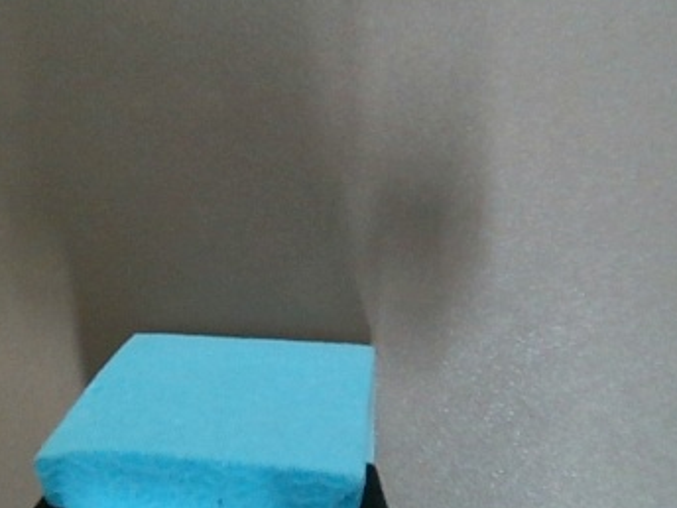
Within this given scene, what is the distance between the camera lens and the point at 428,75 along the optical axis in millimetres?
169

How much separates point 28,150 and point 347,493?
0.368 ft

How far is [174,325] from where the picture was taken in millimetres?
185

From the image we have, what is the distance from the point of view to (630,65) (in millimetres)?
167

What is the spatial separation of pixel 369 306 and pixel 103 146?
7.3 centimetres

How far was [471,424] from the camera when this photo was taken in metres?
0.187

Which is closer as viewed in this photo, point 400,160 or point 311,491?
point 311,491

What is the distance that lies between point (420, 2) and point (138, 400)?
0.333ft

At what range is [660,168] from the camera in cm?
17.2

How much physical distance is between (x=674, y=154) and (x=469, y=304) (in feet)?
0.178

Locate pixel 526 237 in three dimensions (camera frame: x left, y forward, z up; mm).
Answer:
(-42, 176, 4)

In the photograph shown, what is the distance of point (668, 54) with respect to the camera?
16.6 centimetres

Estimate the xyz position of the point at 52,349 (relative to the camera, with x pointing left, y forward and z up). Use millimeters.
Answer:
(72, 188, -24)

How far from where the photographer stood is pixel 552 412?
7.28 inches

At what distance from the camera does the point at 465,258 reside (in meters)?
0.178

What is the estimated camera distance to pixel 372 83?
17.0cm

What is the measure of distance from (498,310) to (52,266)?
0.353ft

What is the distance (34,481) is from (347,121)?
125 millimetres

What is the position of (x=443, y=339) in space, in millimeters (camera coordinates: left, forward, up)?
(-24, 182, -20)

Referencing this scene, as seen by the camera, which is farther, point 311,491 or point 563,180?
point 563,180

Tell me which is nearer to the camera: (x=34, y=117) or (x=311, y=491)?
(x=311, y=491)
